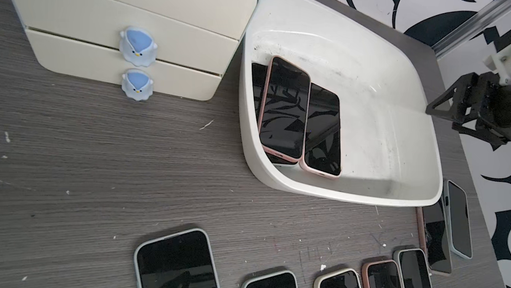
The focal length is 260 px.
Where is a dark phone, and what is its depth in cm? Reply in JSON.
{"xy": [283, 115], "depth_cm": 36.7}
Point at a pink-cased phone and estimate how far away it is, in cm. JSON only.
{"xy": [293, 160], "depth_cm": 35.7}
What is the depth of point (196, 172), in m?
0.31
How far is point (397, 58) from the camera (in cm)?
46.4
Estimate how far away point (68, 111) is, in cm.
26.0
